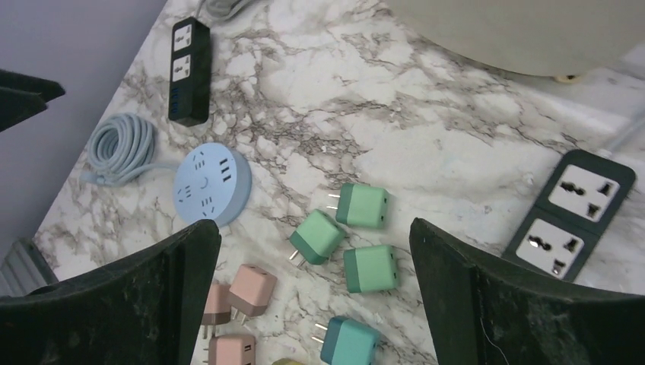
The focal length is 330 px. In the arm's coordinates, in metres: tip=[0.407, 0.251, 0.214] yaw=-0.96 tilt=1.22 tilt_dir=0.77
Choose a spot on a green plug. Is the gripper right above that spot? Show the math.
Green plug: at (370, 261)
Where the gripper would land: (400, 259)
Error right in the picture ~ -0.024 m
Error up in the picture ~ -0.001 m
Picture right, in the arm's axes = (cos(yaw), sin(yaw)) = (cos(-0.96), sin(-0.96)) = (0.574, -0.819)
Picture up, in the arm's axes = (-sin(yaw), cos(yaw)) = (0.819, 0.574)
Move = error right * picture right + error up * picture up = -0.024 * (0.574, -0.819) + (-0.001) * (0.819, 0.574) = (-0.015, 0.019) m
Goal = tip + move = (0.407, 0.251) + (-0.015, 0.019) = (0.392, 0.270) m
Length of the move = sqrt((-0.015)**2 + 0.019**2) = 0.024 m
Lined up (within 0.02 m)? 0.024 >= 0.02, so no
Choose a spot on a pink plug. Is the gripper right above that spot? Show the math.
Pink plug: at (254, 281)
Where the gripper would land: (400, 259)
Error right in the picture ~ -0.156 m
Error up in the picture ~ -0.018 m
Picture right, in the arm's axes = (cos(yaw), sin(yaw)) = (cos(-0.96), sin(-0.96)) = (0.574, -0.819)
Picture up, in the arm's axes = (-sin(yaw), cos(yaw)) = (0.819, 0.574)
Move = error right * picture right + error up * picture up = -0.156 * (0.574, -0.819) + (-0.018) * (0.819, 0.574) = (-0.104, 0.117) m
Goal = tip + move = (0.407, 0.251) + (-0.104, 0.117) = (0.303, 0.368) m
Length of the move = sqrt((-0.104)**2 + 0.117**2) = 0.157 m
Lined up (within 0.02 m)? 0.157 >= 0.02, so no
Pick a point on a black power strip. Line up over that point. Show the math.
Black power strip: at (191, 58)
Where the gripper would land: (400, 259)
Error right in the picture ~ -0.269 m
Error up in the picture ~ 0.292 m
Picture right, in the arm's axes = (cos(yaw), sin(yaw)) = (cos(-0.96), sin(-0.96)) = (0.574, -0.819)
Picture up, in the arm's axes = (-sin(yaw), cos(yaw)) = (0.819, 0.574)
Move = error right * picture right + error up * picture up = -0.269 * (0.574, -0.819) + 0.292 * (0.819, 0.574) = (0.085, 0.388) m
Goal = tip + move = (0.407, 0.251) + (0.085, 0.388) = (0.492, 0.639) m
Length of the move = sqrt(0.085**2 + 0.388**2) = 0.397 m
Lined up to begin with (within 0.02 m)? 0.397 >= 0.02, so no
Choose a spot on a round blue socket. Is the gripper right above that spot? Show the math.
Round blue socket: at (211, 189)
Where the gripper would land: (400, 259)
Error right in the picture ~ -0.222 m
Error up in the picture ~ 0.093 m
Picture right, in the arm's axes = (cos(yaw), sin(yaw)) = (cos(-0.96), sin(-0.96)) = (0.574, -0.819)
Picture up, in the arm's axes = (-sin(yaw), cos(yaw)) = (0.819, 0.574)
Move = error right * picture right + error up * picture up = -0.222 * (0.574, -0.819) + 0.093 * (0.819, 0.574) = (-0.051, 0.235) m
Goal = tip + move = (0.407, 0.251) + (-0.051, 0.235) = (0.356, 0.486) m
Length of the move = sqrt((-0.051)**2 + 0.235**2) = 0.240 m
Lined up (within 0.02 m)? 0.240 >= 0.02, so no
